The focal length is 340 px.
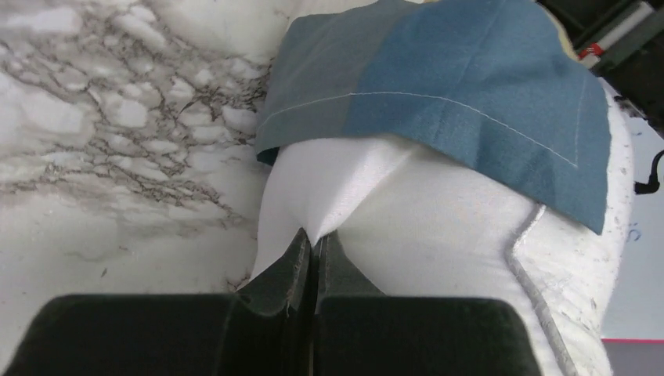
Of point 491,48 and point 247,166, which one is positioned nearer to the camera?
point 491,48

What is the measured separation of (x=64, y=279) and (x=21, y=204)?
0.178 ft

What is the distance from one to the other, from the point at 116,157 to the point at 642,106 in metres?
0.36

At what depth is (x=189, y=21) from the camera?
0.936ft

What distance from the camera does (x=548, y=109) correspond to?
0.492 feet

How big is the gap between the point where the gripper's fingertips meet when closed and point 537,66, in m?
0.13

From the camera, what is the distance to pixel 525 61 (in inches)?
6.08

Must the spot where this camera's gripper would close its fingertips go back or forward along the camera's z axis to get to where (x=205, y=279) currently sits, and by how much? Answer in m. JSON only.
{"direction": "forward", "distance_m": 0.132}

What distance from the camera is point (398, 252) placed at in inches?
5.33

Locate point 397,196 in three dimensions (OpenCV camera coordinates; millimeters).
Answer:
(26, 2, 144)

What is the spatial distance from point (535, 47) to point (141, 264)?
0.932 ft

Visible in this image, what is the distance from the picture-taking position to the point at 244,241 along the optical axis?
30.6 cm

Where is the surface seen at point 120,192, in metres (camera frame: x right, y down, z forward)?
(-0.157, 0.000, 0.245)

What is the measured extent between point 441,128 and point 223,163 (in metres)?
0.21

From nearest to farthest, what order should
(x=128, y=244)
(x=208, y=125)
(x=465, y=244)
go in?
(x=465, y=244) < (x=128, y=244) < (x=208, y=125)

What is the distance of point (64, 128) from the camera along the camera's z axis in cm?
22.6

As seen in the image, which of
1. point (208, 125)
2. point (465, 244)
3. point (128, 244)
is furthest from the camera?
point (208, 125)

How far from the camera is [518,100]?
0.484ft

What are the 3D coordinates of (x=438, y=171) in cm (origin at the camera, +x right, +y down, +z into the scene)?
(4.4, -0.9, 14.6)

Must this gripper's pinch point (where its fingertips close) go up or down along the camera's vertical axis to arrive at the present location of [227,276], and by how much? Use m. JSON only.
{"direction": "down", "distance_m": 0.055}

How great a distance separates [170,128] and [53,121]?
7.3 cm

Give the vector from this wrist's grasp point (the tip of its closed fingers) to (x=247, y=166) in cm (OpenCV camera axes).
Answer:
(-7.4, -4.2, 16.3)

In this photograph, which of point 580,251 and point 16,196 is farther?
point 16,196

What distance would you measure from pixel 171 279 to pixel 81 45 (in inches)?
7.10

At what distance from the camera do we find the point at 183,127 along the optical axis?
0.28m

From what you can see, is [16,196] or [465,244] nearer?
[465,244]

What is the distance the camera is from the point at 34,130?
216mm
